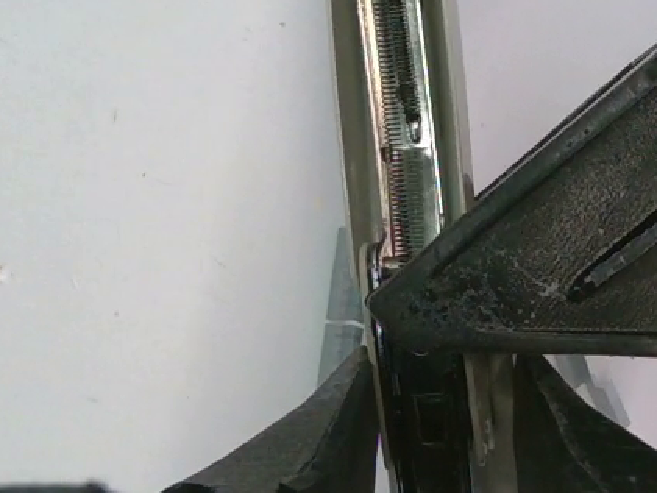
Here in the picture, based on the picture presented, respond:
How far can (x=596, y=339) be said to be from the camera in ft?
0.368

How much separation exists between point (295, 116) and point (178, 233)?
57 millimetres

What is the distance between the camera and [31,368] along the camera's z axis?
0.699 ft

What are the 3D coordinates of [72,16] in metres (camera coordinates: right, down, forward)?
(-0.071, -0.065, 0.210)

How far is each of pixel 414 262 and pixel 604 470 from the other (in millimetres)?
53

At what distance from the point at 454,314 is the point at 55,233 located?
0.459 ft

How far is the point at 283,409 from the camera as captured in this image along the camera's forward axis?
9.91 inches

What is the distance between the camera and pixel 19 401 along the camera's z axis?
0.213 metres

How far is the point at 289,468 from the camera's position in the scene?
8.3 cm

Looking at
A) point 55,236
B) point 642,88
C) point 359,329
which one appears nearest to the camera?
point 642,88

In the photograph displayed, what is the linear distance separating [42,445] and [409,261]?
0.150 meters

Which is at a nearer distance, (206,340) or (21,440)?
(21,440)

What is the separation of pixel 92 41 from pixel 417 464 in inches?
6.14

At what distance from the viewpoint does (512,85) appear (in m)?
0.288

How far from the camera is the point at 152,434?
0.757 feet

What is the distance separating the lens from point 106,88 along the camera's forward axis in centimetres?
21.6

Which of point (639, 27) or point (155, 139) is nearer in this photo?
point (155, 139)

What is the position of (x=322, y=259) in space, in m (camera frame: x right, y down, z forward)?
(-0.001, 0.005, 0.254)

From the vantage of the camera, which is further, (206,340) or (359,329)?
(359,329)

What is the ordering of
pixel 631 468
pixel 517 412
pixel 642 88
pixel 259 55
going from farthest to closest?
pixel 259 55 > pixel 517 412 > pixel 642 88 > pixel 631 468

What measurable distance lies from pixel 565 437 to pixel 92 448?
0.176 m

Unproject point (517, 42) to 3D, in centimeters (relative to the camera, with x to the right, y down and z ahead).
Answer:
(8.3, -8.9, 28.8)

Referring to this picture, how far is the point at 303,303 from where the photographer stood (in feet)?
0.826
